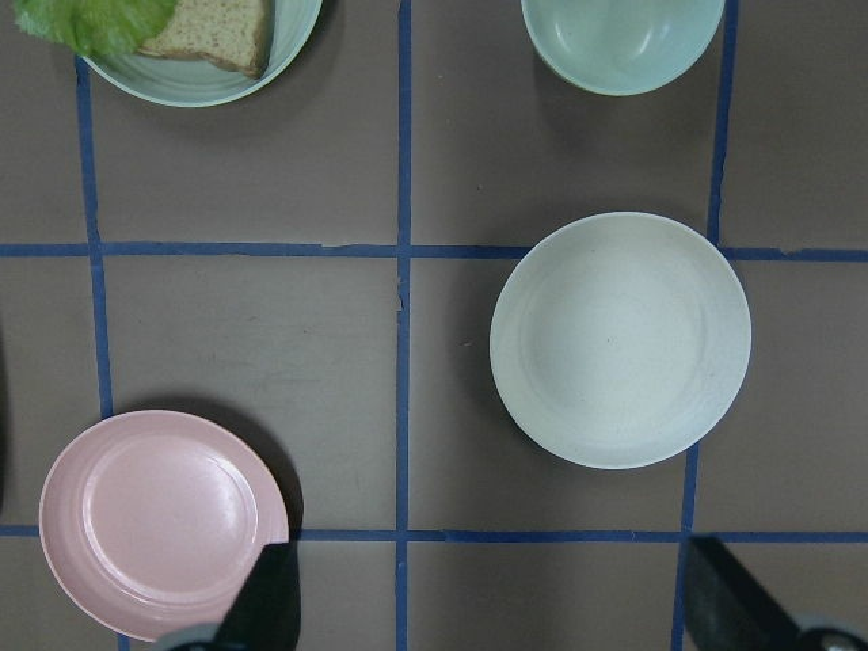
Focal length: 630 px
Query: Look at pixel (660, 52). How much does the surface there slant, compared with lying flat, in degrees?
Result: 52
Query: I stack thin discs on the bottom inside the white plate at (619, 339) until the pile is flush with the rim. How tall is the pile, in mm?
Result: 20
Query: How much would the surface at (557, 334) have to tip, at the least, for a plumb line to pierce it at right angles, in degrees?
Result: 2
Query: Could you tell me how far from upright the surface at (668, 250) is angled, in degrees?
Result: 61
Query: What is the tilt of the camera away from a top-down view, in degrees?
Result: 10
